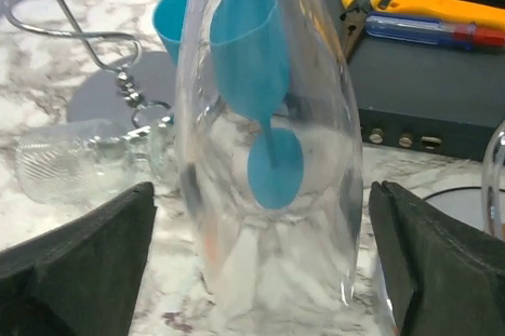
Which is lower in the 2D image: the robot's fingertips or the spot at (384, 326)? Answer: The spot at (384, 326)
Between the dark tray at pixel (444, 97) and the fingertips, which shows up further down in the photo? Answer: The fingertips
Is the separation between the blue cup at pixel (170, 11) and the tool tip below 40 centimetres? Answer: Yes
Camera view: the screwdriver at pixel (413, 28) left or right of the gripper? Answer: Right
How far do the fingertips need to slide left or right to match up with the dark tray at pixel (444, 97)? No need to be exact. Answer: Right: 13 centimetres
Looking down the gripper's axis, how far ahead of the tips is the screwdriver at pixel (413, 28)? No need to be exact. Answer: 24 centimetres
